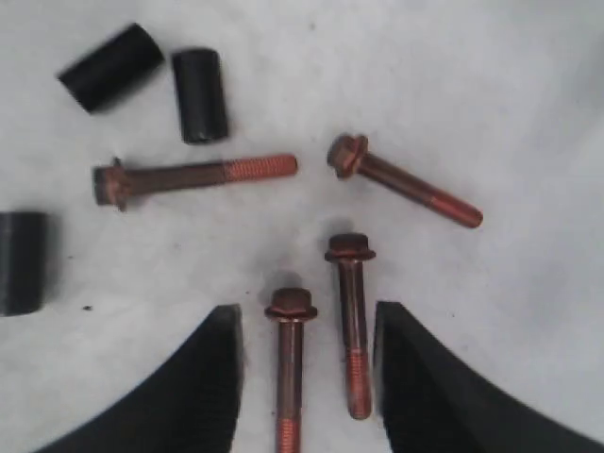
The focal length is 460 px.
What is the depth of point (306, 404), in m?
0.18
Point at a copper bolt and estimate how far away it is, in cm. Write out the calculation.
Position in the image: (349, 249)
Opposite edges: (350, 233), (350, 414)
Apparent span = 414 − 233 = 181 px
True span ≈ 7.3 cm
Distance from the camera = focal length × true span ÷ apparent span = 460 × 7.3 ÷ 181 = 18.6 cm
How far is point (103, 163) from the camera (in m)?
0.17
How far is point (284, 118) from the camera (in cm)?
18.6
